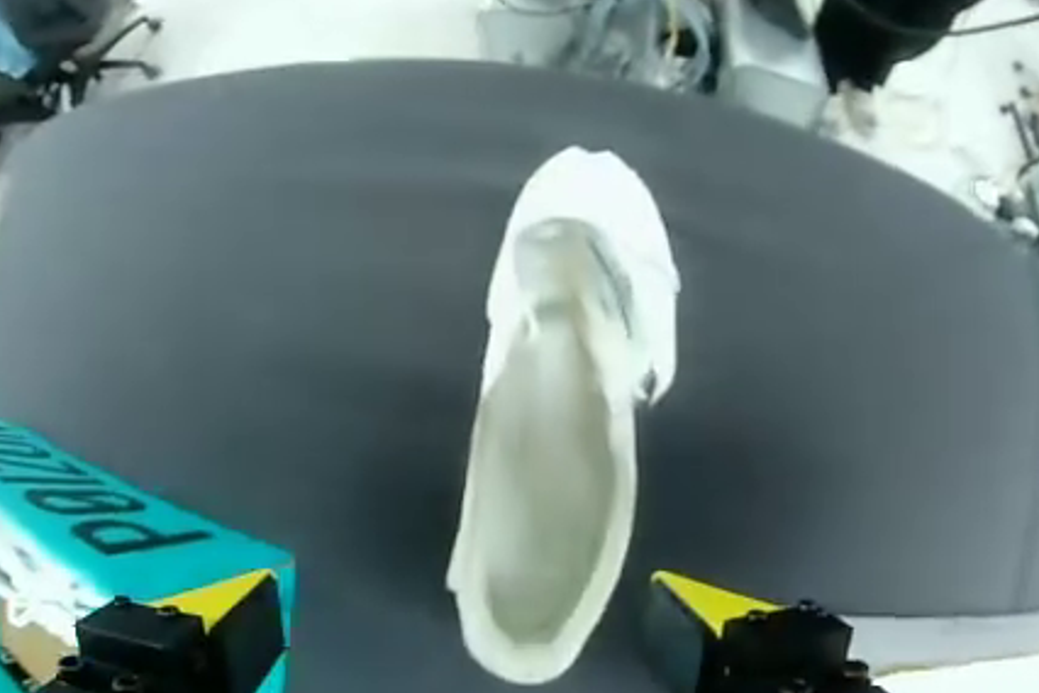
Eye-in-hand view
Please report the distance between the lens and the white shoe at <567, 401>. Give it in centimetres. Format: JSON
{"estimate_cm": 21.1}
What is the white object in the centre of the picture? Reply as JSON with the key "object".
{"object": "shoe"}
Is the white shoe at <567, 401>'s width under 3cm? Format: JSON
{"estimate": false}
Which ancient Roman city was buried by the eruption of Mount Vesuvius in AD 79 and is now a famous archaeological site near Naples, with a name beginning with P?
Pompeii
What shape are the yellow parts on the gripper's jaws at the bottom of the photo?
The yellow parts are roughly triangular.
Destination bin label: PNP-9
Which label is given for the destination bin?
The destination bin's label is PNP-9.
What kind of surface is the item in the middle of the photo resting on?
A dark grey tabletop
